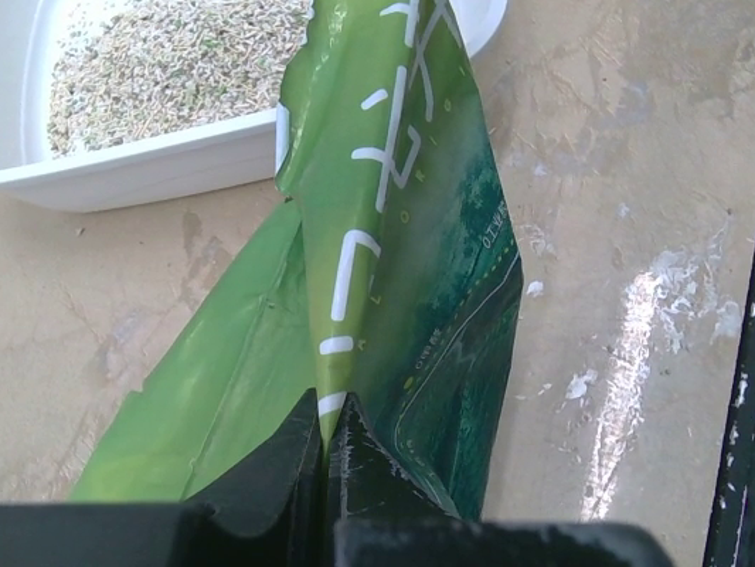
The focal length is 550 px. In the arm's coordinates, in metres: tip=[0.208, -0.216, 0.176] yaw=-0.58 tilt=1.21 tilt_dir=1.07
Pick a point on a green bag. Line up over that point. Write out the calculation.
Green bag: at (374, 288)
Spot straight below the gripper: (410, 462)
Gap right in the image: about 0.013 m (measured in the arm's xy plane; from this camera angle, the point appears left of the landing spot)
Gap up in the image: about 0.030 m
Image right, in the arm's axes = (cos(yaw), sin(yaw)) = (cos(-0.58), sin(-0.58)) = (0.836, -0.548)
Image up, in the arm's axes = (-sin(yaw), cos(yaw)) = (0.548, 0.836)
Move = gap right * image right + gap up * image up = 0.013 * (0.836, -0.548) + 0.030 * (0.548, 0.836) = (0.027, 0.018) m
New position = tip + move = (0.208, -0.216) + (0.027, 0.018) = (0.235, -0.198) m
Distance to move = sqrt(0.027^2 + 0.018^2) = 0.032 m
Lined up already (within 0.02 m)? 0.032 >= 0.02, so no
